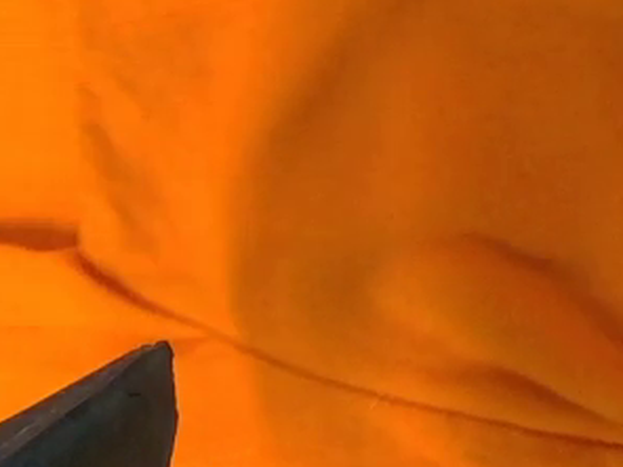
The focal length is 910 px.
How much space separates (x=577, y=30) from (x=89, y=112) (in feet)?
0.32

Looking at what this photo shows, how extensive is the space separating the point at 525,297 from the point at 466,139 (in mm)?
29

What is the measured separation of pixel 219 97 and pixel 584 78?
0.07m

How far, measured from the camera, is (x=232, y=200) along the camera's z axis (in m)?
0.18

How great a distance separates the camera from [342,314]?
17.5cm

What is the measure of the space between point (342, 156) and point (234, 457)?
0.07 meters

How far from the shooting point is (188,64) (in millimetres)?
174

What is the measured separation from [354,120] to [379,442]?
0.06 meters

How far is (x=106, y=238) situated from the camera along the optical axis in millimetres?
194

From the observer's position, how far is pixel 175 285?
0.623ft

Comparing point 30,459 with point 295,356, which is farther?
point 295,356

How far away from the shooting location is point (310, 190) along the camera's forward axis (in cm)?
17.0

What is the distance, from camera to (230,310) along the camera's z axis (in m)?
0.19

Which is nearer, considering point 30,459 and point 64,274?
point 30,459

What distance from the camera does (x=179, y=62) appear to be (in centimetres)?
17.4

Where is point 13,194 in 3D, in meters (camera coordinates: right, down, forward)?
(-0.061, -0.008, 0.202)

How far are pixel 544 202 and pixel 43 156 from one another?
10.4 centimetres

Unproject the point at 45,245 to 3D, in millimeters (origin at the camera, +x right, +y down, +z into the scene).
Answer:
(-55, 3, 202)

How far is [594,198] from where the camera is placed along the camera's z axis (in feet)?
0.48

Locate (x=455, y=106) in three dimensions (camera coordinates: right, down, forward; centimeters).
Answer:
(2.5, -2.1, 15.3)
